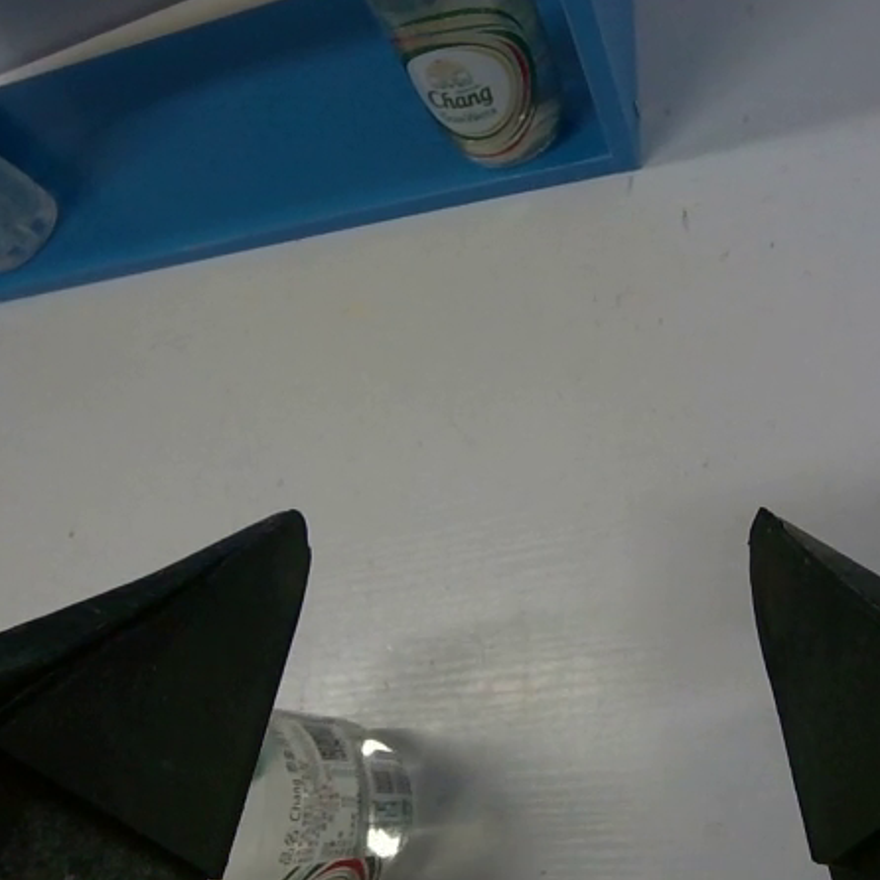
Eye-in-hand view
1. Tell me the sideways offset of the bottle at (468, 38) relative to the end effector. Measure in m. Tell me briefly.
Maybe 0.031 meters left.
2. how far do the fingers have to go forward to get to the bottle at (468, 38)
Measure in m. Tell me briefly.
Approximately 0.246 meters.
